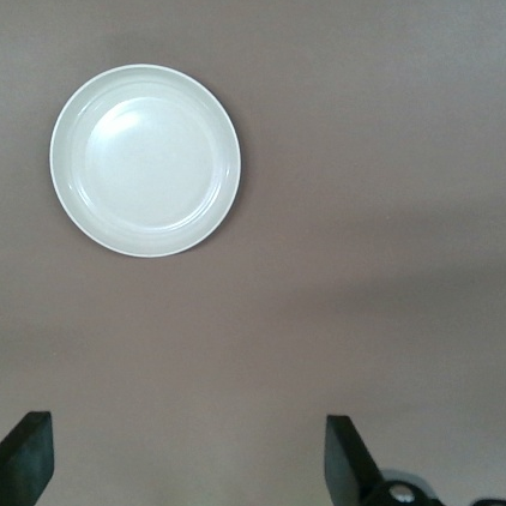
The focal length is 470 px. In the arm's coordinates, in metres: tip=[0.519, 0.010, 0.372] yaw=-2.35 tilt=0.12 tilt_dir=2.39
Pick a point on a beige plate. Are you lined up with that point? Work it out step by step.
Beige plate: pixel (145, 162)
Spot straight below the gripper: (209, 234)
Offset right in the picture ≈ -0.068 m
Offset up in the picture ≈ 0.077 m
Picture right, in the arm's axes = (cos(yaw), sin(yaw)) = (cos(-2.35), sin(-2.35)) = (-0.703, -0.711)
Picture up, in the arm's axes = (-sin(yaw), cos(yaw)) = (0.711, -0.703)
Move = offset right × picture right + offset up × picture up = -0.068 × (-0.703, -0.711) + 0.077 × (0.711, -0.703) = (0.103, -0.006) m
Goal = tip + move = (0.519, 0.010) + (0.103, -0.006) = (0.622, 0.004) m
Length of the move = √(0.103² + (-0.006)²) = 0.103 m
Lined up (within 0.02 m)? 0.103 ≥ 0.02, so no
